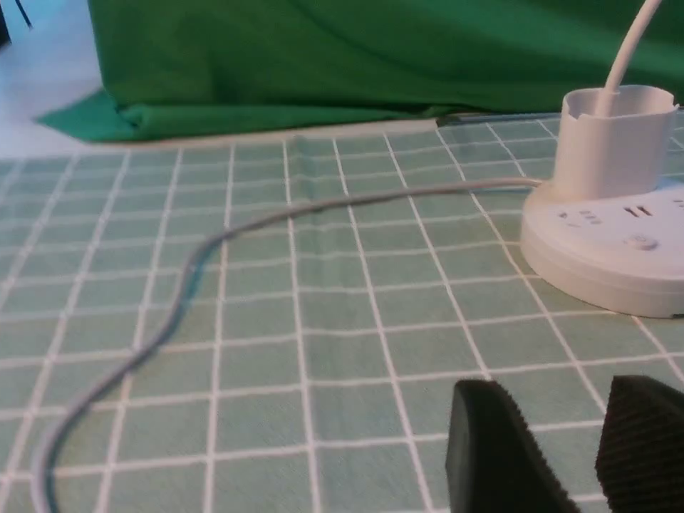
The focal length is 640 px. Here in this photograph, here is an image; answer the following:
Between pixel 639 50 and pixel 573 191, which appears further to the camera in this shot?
pixel 639 50

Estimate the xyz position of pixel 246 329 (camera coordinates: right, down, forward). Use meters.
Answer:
(-0.054, 0.042, 0.362)

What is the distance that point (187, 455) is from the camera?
0.292 meters

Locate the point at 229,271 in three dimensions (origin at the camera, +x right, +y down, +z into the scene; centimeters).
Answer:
(-7.2, 0.9, 41.0)

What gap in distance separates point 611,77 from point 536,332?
0.168m

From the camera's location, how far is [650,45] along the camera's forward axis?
57.1cm

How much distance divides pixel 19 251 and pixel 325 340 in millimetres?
236

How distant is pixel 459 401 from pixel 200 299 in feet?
0.977

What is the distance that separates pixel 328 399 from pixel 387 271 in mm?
113

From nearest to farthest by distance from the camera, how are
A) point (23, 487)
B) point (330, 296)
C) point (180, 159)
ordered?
point (23, 487) < point (330, 296) < point (180, 159)

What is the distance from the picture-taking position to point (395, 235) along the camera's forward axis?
439 millimetres

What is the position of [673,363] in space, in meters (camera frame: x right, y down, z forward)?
(0.165, 0.053, 0.329)

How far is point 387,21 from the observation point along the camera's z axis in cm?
56.1

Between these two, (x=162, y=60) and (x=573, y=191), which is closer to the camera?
(x=573, y=191)

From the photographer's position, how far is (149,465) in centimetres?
28.8

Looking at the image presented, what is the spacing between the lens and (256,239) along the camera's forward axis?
0.441m

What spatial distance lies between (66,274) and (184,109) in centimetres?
22.4

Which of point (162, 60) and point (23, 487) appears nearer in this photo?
point (23, 487)

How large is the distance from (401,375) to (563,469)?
0.284ft

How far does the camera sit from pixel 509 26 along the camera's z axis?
565mm

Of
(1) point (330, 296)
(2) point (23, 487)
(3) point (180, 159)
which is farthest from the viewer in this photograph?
(3) point (180, 159)

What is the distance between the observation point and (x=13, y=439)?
0.301 metres

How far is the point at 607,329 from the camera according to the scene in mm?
353
